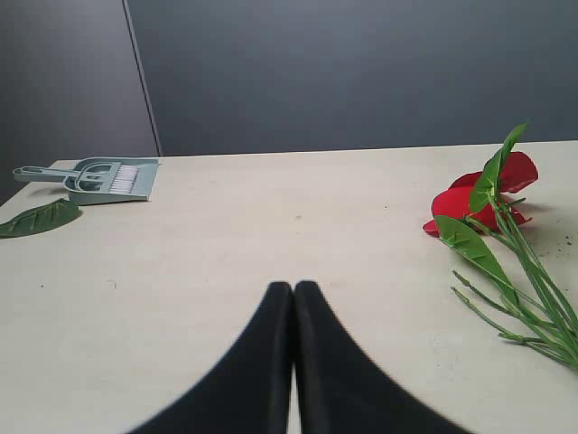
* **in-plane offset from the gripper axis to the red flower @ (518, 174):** 24 cm to the right, then 7 cm down
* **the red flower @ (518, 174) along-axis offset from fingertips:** 35 cm
